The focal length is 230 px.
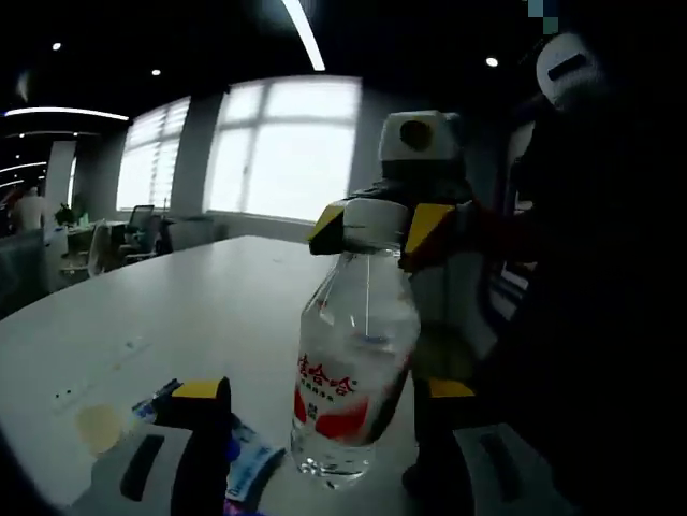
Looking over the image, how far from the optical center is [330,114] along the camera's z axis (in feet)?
6.619

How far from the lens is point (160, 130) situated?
2.327 meters

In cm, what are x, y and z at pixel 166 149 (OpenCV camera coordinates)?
(-249.8, -182.8, 238.6)

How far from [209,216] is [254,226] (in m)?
0.680

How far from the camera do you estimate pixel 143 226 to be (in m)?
1.964

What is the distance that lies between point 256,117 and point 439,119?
2.806m

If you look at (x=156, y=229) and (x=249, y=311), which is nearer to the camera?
(x=249, y=311)

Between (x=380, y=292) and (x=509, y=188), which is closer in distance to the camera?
(x=380, y=292)

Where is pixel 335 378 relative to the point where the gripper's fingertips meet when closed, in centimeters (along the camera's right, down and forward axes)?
(0.4, -0.7, -3.9)

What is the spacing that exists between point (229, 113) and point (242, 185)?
1064 mm

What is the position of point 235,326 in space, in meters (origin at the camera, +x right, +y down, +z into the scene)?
(-0.238, 0.134, 0.513)

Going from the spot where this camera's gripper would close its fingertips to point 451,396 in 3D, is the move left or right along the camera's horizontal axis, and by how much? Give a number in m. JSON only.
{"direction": "right", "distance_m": 0.050}

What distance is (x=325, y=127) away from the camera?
6.751ft

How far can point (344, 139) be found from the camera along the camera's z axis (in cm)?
206.1

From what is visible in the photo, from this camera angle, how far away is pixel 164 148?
2.387m

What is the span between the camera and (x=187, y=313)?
51.4 centimetres

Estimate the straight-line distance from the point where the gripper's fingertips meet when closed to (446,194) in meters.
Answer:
0.150

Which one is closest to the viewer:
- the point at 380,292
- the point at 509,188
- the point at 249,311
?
the point at 380,292

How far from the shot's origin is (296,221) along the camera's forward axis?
2315 millimetres

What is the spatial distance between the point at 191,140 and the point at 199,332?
10.062 feet

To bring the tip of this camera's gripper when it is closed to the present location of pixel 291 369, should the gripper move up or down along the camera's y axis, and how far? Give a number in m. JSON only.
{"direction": "down", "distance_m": 0.139}

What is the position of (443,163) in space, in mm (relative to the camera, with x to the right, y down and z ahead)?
(89, -86, 153)

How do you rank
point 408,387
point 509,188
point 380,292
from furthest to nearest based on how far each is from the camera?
point 509,188 > point 408,387 > point 380,292

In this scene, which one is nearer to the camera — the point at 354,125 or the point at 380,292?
the point at 380,292

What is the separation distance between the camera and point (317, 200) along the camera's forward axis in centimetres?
226.1

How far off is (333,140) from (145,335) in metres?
2.312

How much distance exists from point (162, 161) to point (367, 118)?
2.984 metres
